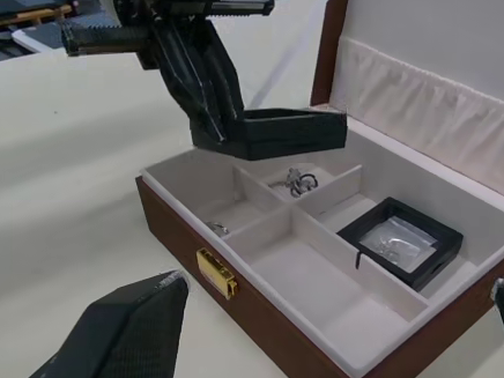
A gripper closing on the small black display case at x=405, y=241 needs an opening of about 72mm.
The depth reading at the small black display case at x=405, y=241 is 334mm.
